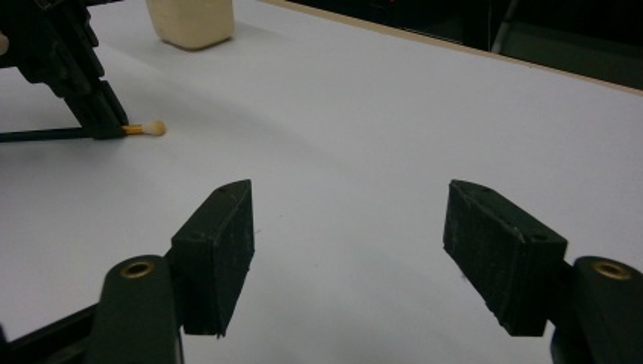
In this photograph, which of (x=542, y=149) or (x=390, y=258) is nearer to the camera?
(x=390, y=258)

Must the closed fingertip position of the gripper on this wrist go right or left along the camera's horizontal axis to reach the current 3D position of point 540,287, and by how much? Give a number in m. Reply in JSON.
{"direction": "right", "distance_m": 0.037}

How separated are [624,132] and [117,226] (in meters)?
0.413

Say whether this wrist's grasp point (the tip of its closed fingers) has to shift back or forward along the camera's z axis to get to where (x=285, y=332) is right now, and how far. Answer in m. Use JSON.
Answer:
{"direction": "forward", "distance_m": 0.041}

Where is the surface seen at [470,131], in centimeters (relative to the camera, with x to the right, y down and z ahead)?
(13.2, -4.4, 28.8)

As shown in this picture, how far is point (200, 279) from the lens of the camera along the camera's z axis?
6.9cm

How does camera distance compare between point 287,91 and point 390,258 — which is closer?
point 390,258

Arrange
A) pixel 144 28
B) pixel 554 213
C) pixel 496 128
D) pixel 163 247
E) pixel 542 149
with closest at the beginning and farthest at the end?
pixel 163 247 < pixel 554 213 < pixel 542 149 < pixel 496 128 < pixel 144 28

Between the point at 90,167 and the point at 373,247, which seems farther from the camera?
the point at 90,167

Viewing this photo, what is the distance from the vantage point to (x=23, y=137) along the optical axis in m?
0.252

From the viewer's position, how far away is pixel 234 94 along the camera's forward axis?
12.73 inches

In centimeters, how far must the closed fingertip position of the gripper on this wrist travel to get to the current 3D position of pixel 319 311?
7.6

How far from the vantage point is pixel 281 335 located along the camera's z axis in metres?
0.152

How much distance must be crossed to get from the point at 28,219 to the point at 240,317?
0.494 feet

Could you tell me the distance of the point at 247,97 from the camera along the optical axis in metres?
0.319

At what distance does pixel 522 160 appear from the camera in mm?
260

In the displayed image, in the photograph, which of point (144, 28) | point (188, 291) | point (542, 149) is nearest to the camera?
point (188, 291)

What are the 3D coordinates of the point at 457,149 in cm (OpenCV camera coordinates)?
(11.1, -2.6, 26.7)

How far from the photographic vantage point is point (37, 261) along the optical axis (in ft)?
0.580

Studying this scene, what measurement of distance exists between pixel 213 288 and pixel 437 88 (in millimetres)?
337

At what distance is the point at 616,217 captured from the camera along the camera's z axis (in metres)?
0.216

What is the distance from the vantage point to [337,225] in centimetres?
20.4

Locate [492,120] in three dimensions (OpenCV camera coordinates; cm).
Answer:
(15.9, -5.7, 30.4)

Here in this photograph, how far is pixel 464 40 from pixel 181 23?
1963mm

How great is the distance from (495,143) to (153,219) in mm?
266

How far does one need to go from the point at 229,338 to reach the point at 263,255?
47 mm

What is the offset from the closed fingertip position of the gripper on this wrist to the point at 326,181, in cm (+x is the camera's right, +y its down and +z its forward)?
(-0.5, -0.7, 12.1)
